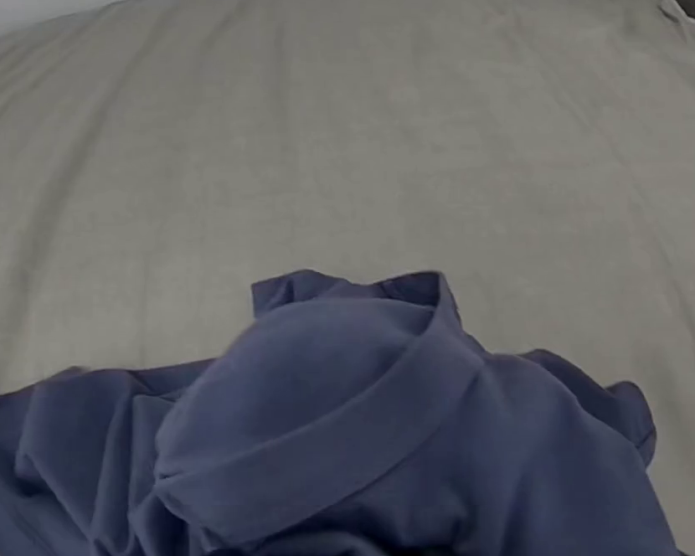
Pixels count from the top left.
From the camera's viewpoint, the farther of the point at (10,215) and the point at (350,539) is the point at (10,215).
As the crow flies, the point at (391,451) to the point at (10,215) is 293 millimeters.
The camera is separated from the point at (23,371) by 189 millimeters.
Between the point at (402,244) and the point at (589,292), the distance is 101 millimeters.
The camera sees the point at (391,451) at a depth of 123 millimeters.
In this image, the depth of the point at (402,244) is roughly 245 millimeters.
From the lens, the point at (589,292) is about 226 millimeters away.
